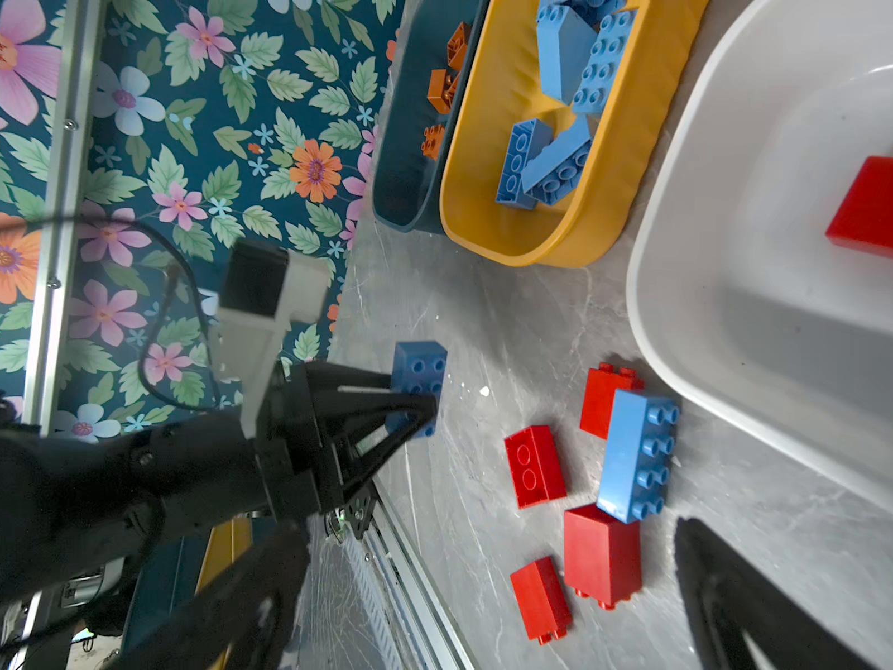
From which side should air be blown at the light blue lego at (642, 417) to move it toward the photo's middle, right or left?
Right.
Shifting the gripper to the camera's left: is that moving closer to the light blue lego at (642, 417)?
No.
